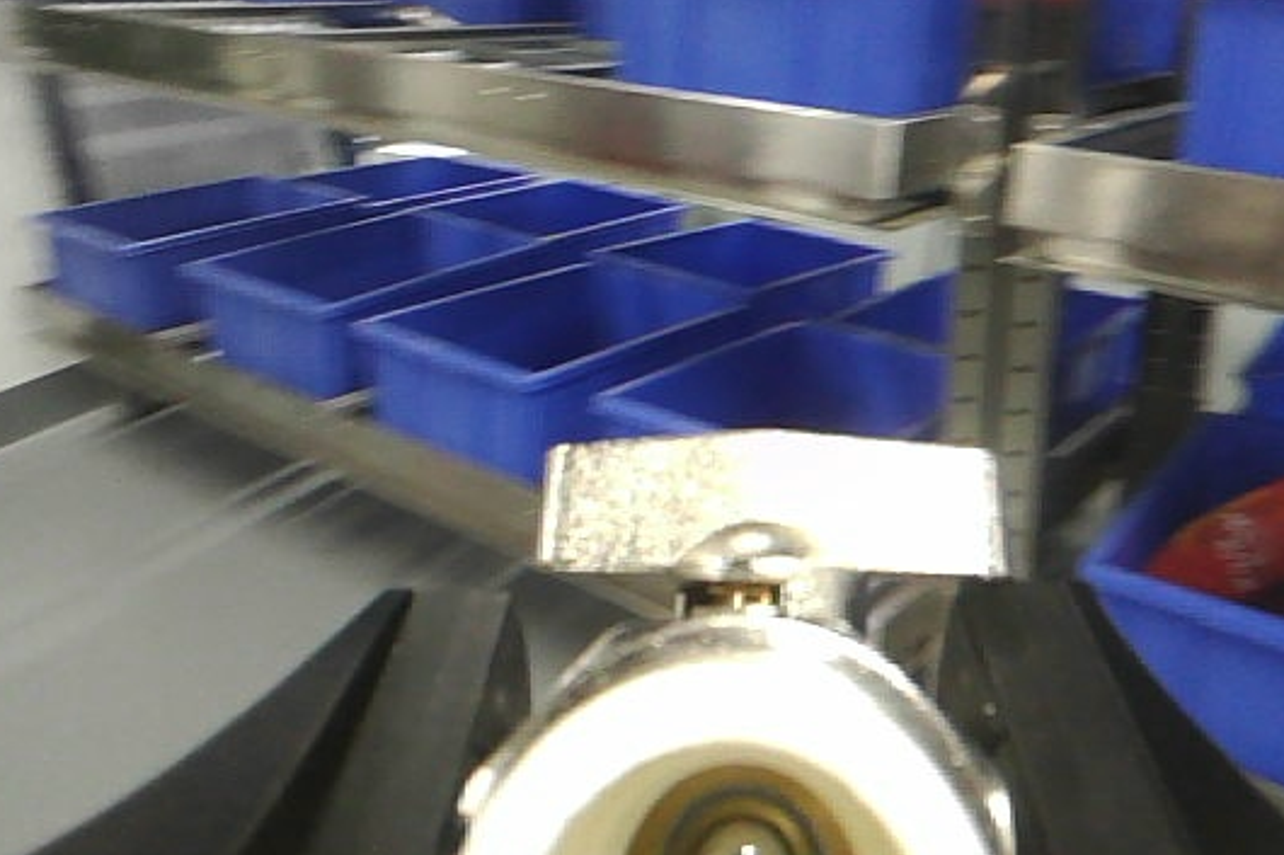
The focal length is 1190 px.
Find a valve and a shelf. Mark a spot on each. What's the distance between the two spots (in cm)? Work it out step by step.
Valve: pixel (735, 831), depth ~ 11.2 cm
Shelf: pixel (1251, 238), depth ~ 90.2 cm
Difference across the image ~ 41.9 cm
Depth difference = 90.2 - 11.2 = 79.0 cm
Total distance = sqrt(difference across the image**2 + depth difference**2) = sqrt(41.9**2 + 79.0**2) = 89.4 cm
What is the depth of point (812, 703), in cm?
10.2
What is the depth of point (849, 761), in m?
0.098
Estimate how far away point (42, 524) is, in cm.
212.4
